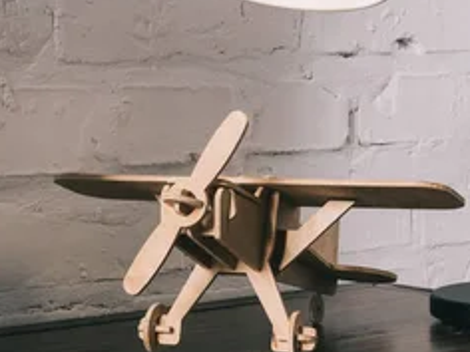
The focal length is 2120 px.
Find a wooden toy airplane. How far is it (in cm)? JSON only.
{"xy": [251, 235], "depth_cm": 144.2}
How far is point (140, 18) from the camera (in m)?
1.737
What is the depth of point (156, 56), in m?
1.748
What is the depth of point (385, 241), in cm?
188.4
